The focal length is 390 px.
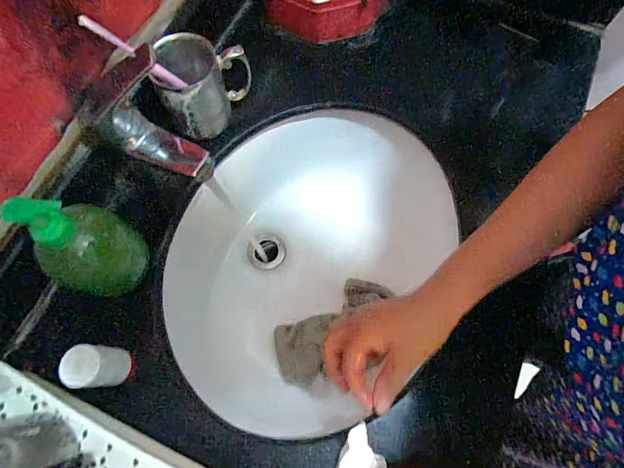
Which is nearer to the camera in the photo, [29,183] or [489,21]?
[29,183]

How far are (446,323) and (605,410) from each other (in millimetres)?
121

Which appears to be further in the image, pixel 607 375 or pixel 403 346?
pixel 403 346

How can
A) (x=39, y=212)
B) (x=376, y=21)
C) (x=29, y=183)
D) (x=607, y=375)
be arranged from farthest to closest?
(x=376, y=21) > (x=29, y=183) > (x=39, y=212) > (x=607, y=375)

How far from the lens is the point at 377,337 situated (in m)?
0.351

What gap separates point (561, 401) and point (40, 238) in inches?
20.02

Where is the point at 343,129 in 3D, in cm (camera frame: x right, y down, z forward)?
(4.7, -15.5, 57.3)

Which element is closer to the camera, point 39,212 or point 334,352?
point 39,212

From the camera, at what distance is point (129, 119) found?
1.293 ft

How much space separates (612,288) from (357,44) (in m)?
0.467

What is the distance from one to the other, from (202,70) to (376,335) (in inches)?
14.29

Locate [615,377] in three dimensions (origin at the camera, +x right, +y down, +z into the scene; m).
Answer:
(0.203, 0.096, 0.258)

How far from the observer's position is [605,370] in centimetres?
27.4

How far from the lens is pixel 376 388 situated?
13.69 inches

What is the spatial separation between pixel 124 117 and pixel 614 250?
1.433 feet

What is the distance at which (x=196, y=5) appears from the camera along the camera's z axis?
48.9 cm

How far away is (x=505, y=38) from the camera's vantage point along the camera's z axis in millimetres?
586

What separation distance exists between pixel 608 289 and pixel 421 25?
0.462m

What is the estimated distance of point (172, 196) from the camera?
0.433 metres

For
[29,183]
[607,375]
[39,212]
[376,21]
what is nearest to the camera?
[607,375]

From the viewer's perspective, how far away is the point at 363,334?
35.3 centimetres

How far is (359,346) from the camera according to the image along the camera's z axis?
34.9 centimetres

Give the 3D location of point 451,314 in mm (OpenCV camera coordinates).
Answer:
(124, 72, 344)
